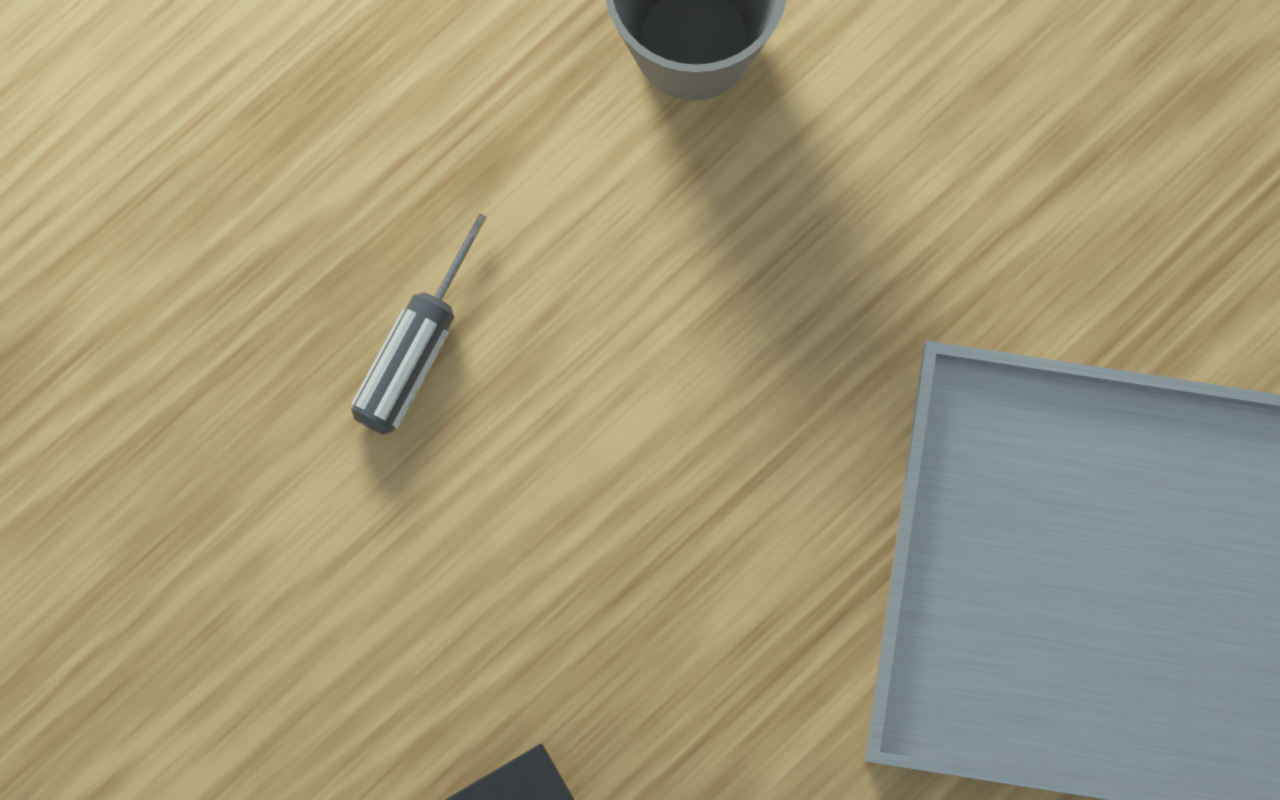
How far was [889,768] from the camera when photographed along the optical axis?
3.388ft

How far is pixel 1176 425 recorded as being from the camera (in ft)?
3.440

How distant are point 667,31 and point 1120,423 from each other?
253 millimetres

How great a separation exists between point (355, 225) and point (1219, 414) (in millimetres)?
371

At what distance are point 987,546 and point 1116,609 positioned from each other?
0.193 feet

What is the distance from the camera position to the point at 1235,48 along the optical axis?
42.29 inches

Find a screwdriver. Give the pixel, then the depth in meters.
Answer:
[408,352], 1.038 meters

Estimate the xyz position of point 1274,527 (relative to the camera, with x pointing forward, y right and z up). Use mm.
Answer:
(1042, 263, -53)

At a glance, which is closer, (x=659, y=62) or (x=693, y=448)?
(x=659, y=62)

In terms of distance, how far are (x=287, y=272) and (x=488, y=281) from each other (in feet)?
0.279

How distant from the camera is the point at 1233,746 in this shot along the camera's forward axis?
1.029 m

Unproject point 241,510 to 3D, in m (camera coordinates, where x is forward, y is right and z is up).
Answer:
(1.050, -0.166, -0.046)

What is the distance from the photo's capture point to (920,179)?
42.03 inches

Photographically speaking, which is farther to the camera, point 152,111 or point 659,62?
point 152,111

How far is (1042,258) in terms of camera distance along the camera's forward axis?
106.2 centimetres

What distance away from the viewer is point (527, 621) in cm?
104.3

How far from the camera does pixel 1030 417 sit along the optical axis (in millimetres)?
1050
